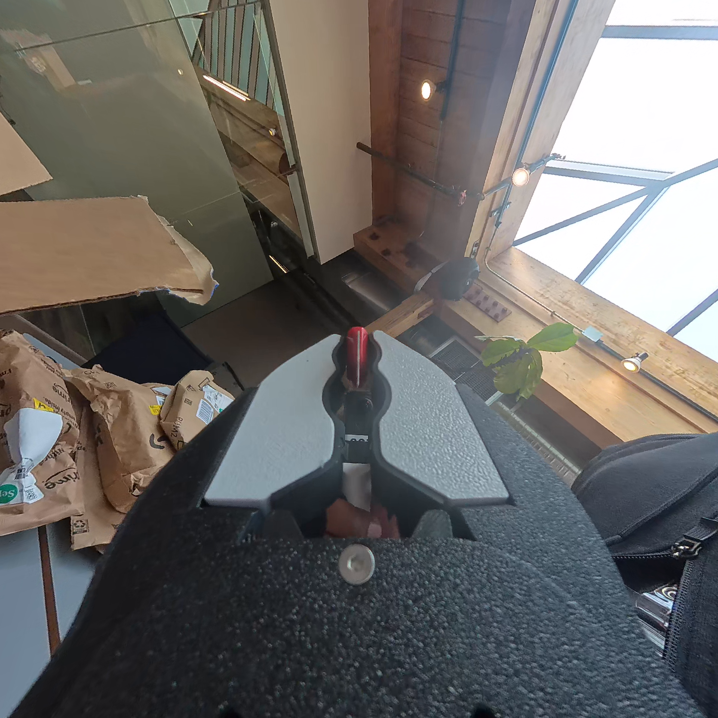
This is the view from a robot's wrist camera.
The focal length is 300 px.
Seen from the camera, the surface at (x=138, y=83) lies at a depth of 1.77 metres.
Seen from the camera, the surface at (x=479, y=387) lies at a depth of 2.56 metres.
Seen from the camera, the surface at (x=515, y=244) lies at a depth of 3.26 metres.
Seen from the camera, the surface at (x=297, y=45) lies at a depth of 2.05 metres.
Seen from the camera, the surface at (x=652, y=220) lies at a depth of 2.55 metres.
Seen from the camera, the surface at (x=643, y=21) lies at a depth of 1.90 metres.
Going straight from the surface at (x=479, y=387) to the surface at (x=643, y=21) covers 2.58 metres.
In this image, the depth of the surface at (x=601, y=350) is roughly 2.43 metres.
